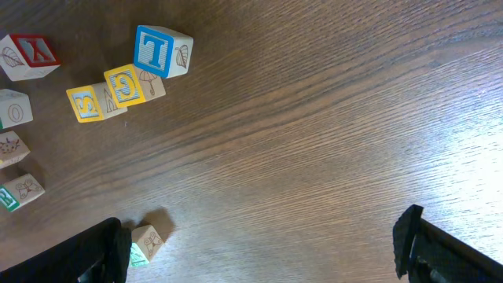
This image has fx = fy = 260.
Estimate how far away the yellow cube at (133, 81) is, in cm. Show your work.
True size ~ 3.0 cm
Edge pixels: (128, 64), (141, 102)
Apparent size = sqrt((141 - 128)**2 + (102 - 64)**2) = 40 px
Distance = focal length * true size / apparent size = 260 * 3.0 / 40 = 19.5 cm
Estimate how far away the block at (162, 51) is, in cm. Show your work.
True size ~ 4.2 cm
Edge pixels: (135, 48), (190, 56)
Apparent size = sqrt((190 - 135)**2 + (56 - 48)**2) = 56 px
Distance = focal length * true size / apparent size = 260 * 4.2 / 56 = 19.5 cm
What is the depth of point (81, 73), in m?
0.249
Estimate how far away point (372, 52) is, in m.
0.178
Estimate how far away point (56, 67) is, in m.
0.252
